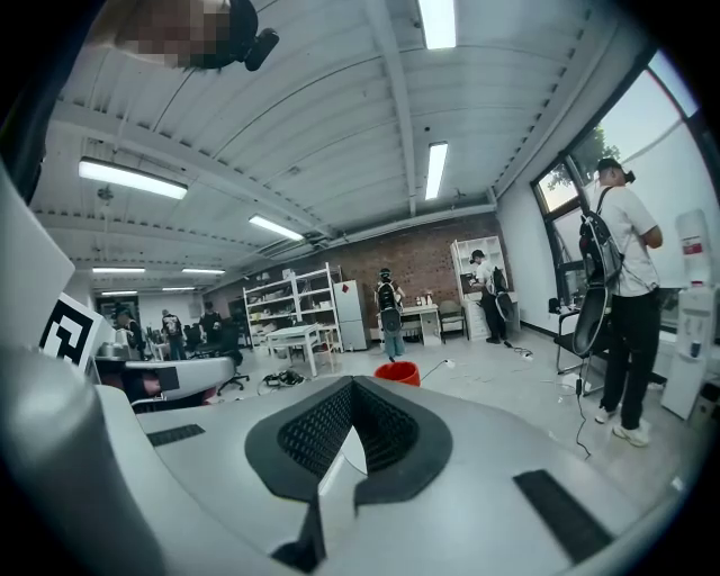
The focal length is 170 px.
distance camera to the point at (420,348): 2.84 m
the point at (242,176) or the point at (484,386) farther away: the point at (242,176)
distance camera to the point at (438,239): 3.28 m
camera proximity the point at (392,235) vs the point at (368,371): the point at (368,371)
